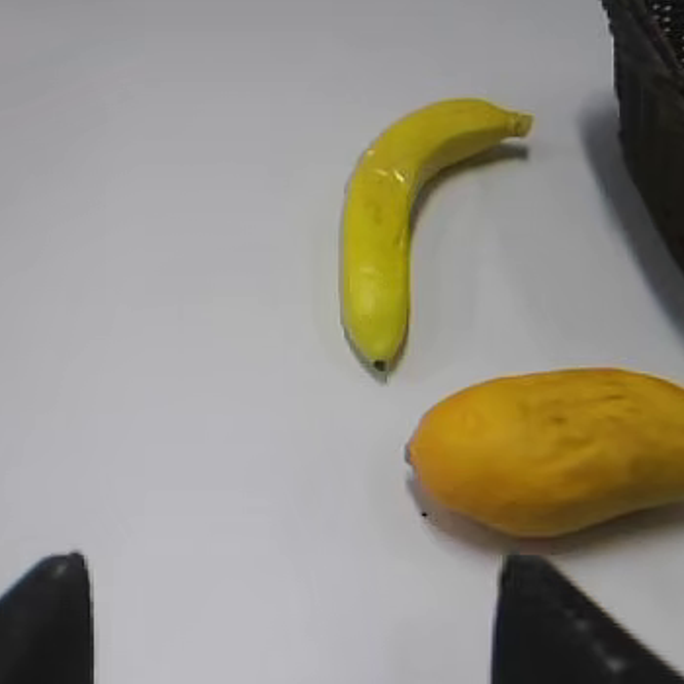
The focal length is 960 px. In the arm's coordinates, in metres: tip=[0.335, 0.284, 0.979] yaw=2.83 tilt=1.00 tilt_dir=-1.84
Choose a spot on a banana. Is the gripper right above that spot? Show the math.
Banana: pixel (397, 213)
Going straight down, the gripper lands: below the image
Gap right in the image ≈ 0.040 m
Gap up in the image ≈ 0.263 m
Image right, in the arm's axes = (cos(yaw), sin(yaw)) = (cos(2.83), sin(2.83)) = (-0.952, 0.307)
Image up, in the arm's axes = (-sin(yaw), cos(yaw)) = (-0.307, -0.952)
Move = gap right × image right + gap up × image up = 0.040 × (-0.952, 0.307) + 0.263 × (-0.307, -0.952) = (-0.119, -0.238) m
Target = tip + move = (0.335, 0.284) + (-0.119, -0.238) = (0.216, 0.046) m
Distance to move = √((-0.119)² + (-0.238)²) = 0.266 m
Lined up (within 0.02 m)? 0.266 ≥ 0.02, so no
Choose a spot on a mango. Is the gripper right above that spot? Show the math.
Mango: pixel (573, 450)
Going straight down, the gripper lands: below the image
Gap right in the image ≈ 0.088 m
Gap up in the image ≈ 0.123 m
Image right, in the arm's axes = (cos(yaw), sin(yaw)) = (cos(2.83), sin(2.83)) = (-0.952, 0.307)
Image up, in the arm's axes = (-sin(yaw), cos(yaw)) = (-0.307, -0.952)
Move = gap right × image right + gap up × image up = 0.088 × (-0.952, 0.307) + 0.123 × (-0.307, -0.952) = (-0.122, -0.090) m
Target = tip + move = (0.335, 0.284) + (-0.122, -0.090) = (0.213, 0.194) m
Distance to move = √((-0.122)² + (-0.090)²) = 0.152 m
Lined up (within 0.02 m)? 0.152 ≥ 0.02, so no
